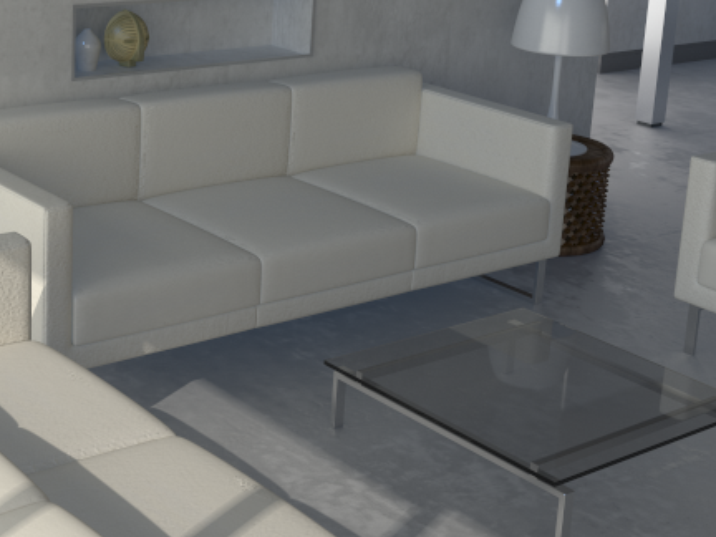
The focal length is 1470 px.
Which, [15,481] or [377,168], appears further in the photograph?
[377,168]

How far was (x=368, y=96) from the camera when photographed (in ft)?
15.8

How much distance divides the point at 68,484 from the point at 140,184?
1.83 meters

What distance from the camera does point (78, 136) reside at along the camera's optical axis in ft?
13.6

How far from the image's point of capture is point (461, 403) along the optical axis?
3.54 metres

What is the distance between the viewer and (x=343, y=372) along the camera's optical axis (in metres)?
3.68

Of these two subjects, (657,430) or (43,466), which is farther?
(657,430)

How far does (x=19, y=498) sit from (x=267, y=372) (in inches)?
83.5

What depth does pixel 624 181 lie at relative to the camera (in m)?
6.30

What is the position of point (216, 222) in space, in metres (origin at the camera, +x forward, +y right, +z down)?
(4.14, -0.40, -0.13)

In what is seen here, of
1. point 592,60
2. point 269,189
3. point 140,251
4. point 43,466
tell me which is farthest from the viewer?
point 592,60

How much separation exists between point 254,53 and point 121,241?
122cm

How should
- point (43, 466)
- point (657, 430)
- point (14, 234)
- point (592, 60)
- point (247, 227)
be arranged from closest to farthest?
point (43, 466), point (14, 234), point (657, 430), point (247, 227), point (592, 60)

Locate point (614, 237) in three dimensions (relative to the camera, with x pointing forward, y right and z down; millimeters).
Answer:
(5523, 945, -118)

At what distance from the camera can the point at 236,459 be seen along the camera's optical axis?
3.60 m

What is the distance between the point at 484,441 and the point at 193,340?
0.90 meters

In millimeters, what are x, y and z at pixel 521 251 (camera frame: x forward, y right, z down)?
(4640, 507, -57)

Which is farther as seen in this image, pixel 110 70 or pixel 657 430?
pixel 110 70

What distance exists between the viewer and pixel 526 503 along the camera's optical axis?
3.51m

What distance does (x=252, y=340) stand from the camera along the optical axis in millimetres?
4328

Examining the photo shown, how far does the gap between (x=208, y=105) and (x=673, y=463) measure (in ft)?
5.57

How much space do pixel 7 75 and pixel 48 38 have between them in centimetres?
17

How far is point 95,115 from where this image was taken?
4.15 meters
